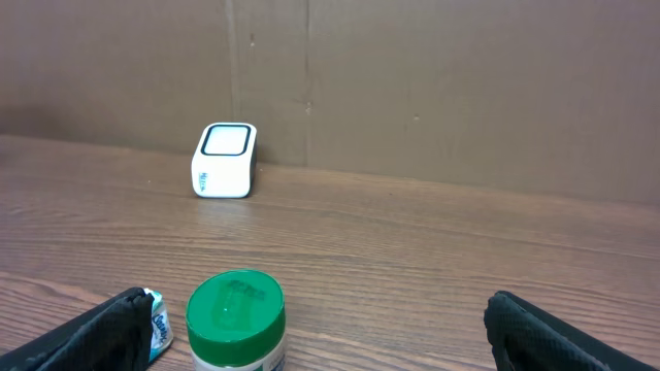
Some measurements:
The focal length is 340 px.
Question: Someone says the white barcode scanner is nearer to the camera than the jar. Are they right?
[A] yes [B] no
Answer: B

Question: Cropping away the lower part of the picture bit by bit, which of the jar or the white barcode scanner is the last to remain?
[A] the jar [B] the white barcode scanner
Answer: B

